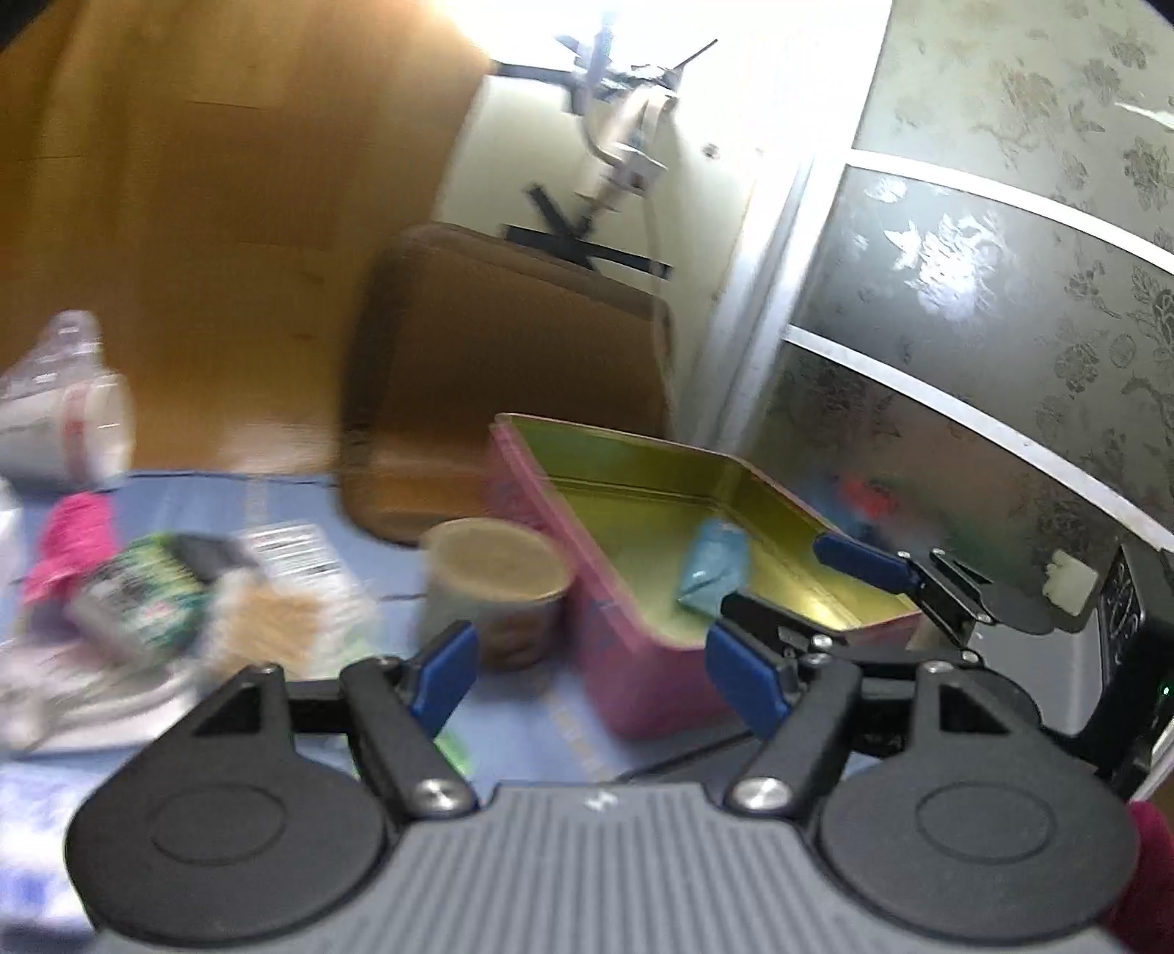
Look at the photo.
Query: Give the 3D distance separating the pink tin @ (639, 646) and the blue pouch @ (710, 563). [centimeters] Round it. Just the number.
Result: 19
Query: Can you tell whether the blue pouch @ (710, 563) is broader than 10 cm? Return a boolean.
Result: False
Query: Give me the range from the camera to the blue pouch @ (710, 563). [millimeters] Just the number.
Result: 438
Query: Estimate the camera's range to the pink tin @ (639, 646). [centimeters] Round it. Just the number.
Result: 26
